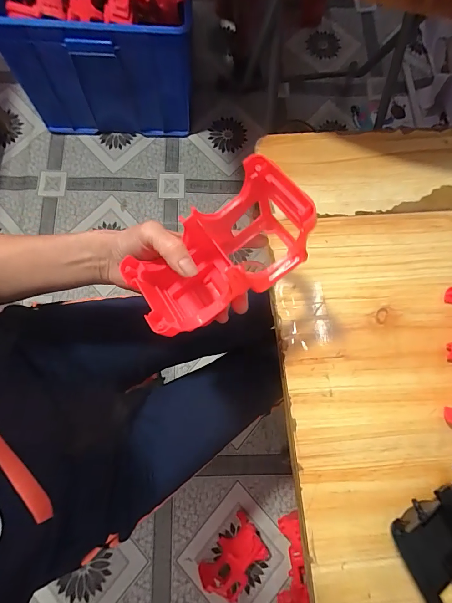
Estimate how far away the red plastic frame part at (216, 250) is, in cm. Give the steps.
Edges: (146, 322), (304, 191)
True size ≈ 18.2 cm
Size in the image = √((304 - 146)² + (322 - 191)²) = 205 px
Focal length ≈ 330 px
Depth = focal length × true size / size in the image = 330 × 18.2 / 205 = 29.3 cm
